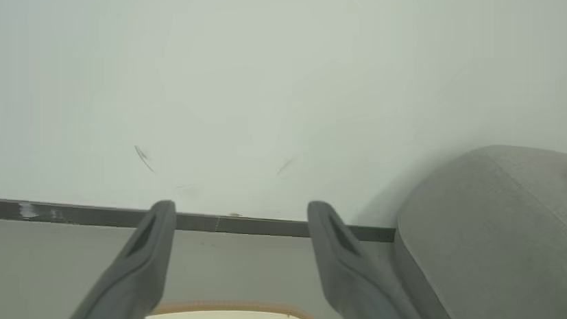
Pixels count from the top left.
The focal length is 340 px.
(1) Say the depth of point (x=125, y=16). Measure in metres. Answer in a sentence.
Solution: It's 0.39 m away.
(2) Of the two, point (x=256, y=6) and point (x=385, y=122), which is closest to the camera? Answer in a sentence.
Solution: Point (x=256, y=6) is closest.
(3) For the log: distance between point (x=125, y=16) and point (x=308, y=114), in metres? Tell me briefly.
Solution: About 0.29 m.
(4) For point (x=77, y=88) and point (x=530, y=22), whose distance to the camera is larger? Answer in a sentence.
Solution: Point (x=530, y=22) lies farther out.
